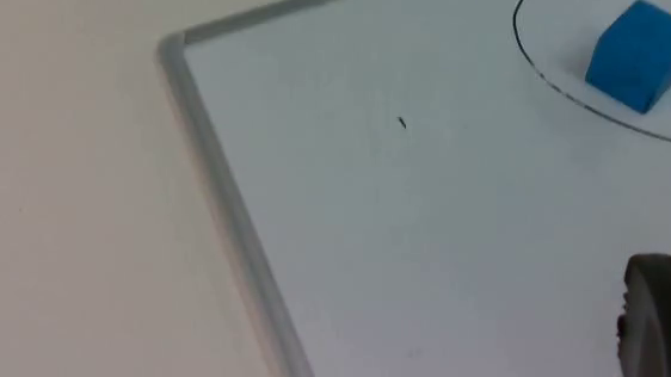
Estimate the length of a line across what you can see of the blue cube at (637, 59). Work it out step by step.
Physical span ≈ 6.9 cm
Edge pixels: (615, 100), (664, 11)
Span in the image = sqrt((664 - 615)^2 + (100 - 11)^2) = 102 px
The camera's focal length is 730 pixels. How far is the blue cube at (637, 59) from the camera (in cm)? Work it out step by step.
Depth = focal length * physical span / span in the image = 730 * 6.9 / 102 = 49.4 cm
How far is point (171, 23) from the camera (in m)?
0.568
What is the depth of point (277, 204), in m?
0.466
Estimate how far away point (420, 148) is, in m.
0.495
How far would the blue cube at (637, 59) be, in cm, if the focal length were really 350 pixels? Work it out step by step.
Depth = focal length * physical span / span in the image = 350 * 6.9 / 102 = 23.7 cm
